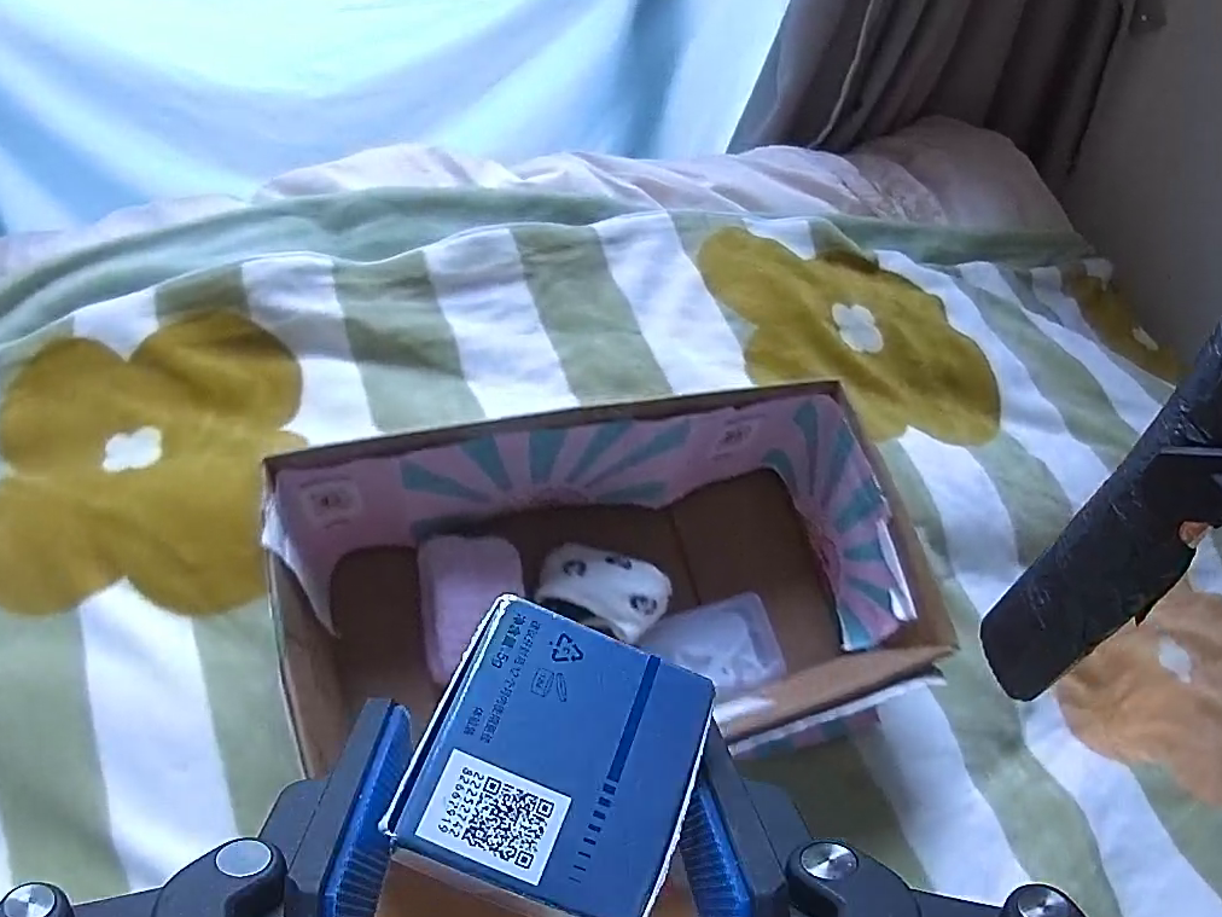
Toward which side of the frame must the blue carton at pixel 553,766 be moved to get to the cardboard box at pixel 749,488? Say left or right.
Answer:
Right.
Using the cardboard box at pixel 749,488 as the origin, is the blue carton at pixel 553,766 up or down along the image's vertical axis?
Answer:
Down.
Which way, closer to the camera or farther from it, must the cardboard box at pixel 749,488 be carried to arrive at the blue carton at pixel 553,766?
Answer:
Closer.
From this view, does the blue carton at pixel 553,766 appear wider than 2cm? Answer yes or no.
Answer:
Yes.
